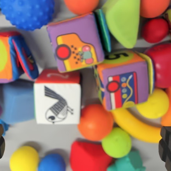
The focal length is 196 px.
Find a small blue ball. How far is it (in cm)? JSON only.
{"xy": [51, 163], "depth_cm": 41.8}
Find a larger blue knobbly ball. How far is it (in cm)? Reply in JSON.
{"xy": [26, 4], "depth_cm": 28.7}
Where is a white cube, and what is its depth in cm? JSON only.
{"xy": [57, 98], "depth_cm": 33.4}
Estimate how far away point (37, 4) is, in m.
0.292
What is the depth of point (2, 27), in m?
0.374
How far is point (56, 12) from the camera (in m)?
0.365
